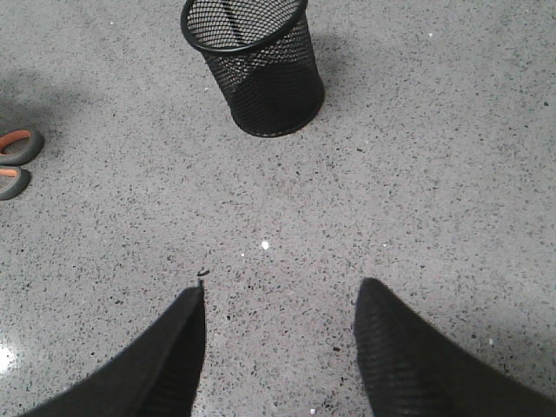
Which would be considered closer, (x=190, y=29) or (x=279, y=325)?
(x=279, y=325)

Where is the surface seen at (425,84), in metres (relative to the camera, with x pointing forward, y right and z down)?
(0.341, 0.115, -0.091)

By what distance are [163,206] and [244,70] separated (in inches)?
5.05

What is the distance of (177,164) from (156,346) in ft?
0.956

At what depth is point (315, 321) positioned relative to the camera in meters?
0.272

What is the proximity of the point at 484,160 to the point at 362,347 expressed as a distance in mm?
234

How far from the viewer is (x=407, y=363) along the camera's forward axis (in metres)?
0.076

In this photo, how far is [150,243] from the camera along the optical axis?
0.328 m

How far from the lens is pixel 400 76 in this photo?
1.152 feet

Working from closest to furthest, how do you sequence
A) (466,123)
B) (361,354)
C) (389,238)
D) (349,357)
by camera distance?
1. (361,354)
2. (349,357)
3. (389,238)
4. (466,123)

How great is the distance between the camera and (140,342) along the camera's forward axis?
85mm

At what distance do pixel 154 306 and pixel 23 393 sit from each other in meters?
0.105

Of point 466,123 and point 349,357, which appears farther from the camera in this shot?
point 466,123

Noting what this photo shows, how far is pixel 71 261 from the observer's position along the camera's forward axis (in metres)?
0.338

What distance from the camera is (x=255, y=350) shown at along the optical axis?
271mm

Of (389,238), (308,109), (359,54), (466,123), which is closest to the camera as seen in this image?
(389,238)

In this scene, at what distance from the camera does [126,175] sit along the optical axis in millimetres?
368

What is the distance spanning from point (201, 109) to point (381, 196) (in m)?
0.183

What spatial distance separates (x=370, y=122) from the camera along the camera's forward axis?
0.335 meters

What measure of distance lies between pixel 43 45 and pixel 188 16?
28.7 cm

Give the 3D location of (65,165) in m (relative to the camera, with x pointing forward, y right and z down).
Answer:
(0.390, -0.196, -0.031)

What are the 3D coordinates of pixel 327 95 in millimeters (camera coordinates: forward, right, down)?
(359, 39, -87)
